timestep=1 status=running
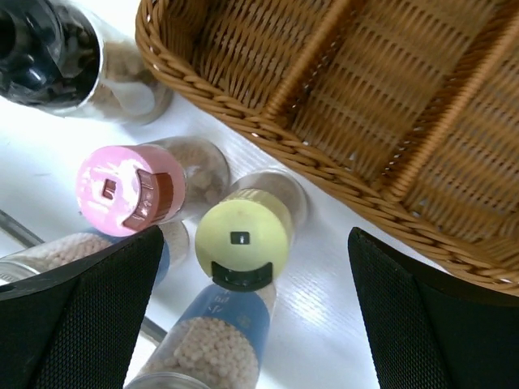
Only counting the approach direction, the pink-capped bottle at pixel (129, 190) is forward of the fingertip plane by 2.0 cm.
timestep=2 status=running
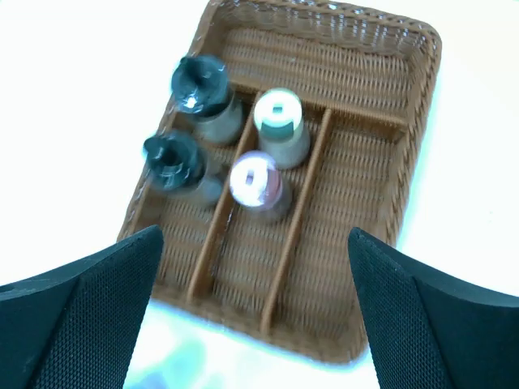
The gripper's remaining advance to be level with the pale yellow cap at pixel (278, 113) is 17.5 cm.
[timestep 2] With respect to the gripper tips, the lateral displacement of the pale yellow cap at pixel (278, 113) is 1.6 cm right.
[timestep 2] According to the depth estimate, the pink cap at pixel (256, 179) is 29.6 cm from the camera.
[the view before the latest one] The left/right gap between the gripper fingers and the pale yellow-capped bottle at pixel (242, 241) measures 0.5 cm left.
